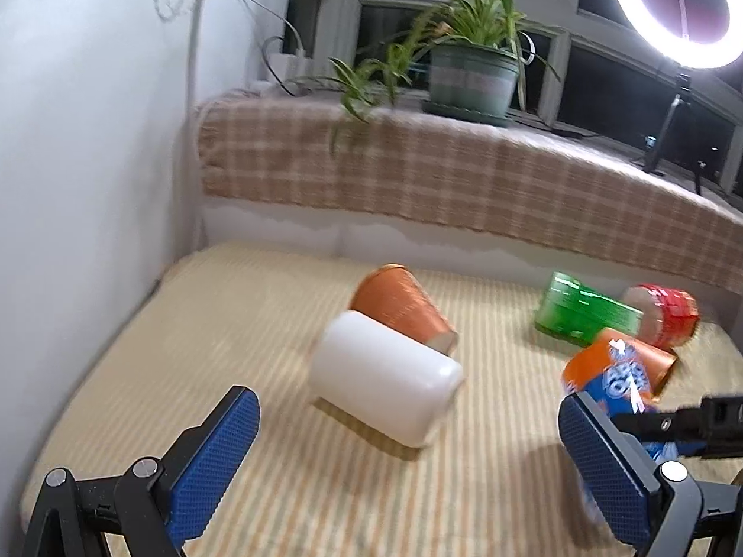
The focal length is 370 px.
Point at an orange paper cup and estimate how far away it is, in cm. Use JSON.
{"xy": [389, 295], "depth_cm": 31.6}
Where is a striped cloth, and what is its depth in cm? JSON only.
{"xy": [530, 186], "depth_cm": 42.3}
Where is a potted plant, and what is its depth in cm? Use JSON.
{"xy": [471, 36], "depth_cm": 41.5}
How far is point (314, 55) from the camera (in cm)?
91.6
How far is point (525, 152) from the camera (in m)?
0.402
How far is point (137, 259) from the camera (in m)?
0.368
